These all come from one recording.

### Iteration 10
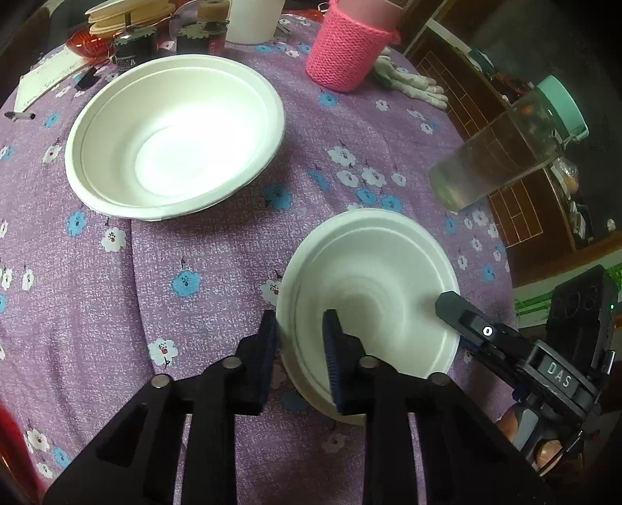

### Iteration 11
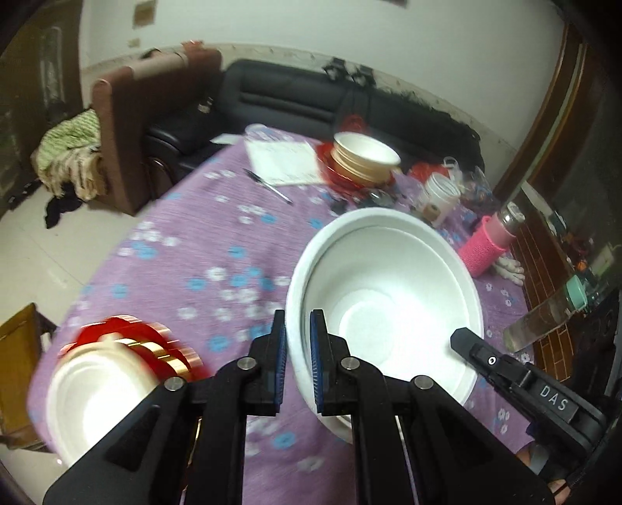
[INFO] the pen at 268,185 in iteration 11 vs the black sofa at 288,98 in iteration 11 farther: black sofa
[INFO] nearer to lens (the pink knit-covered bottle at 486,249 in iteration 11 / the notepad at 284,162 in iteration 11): pink knit-covered bottle
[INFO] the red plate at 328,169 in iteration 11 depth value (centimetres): 47.5
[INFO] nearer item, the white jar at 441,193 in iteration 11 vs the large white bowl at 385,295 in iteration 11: large white bowl
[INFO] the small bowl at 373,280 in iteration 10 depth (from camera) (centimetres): 17.0
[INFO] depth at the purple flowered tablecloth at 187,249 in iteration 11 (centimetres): 33.3
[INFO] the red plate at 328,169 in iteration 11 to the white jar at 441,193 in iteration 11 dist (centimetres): 25.3
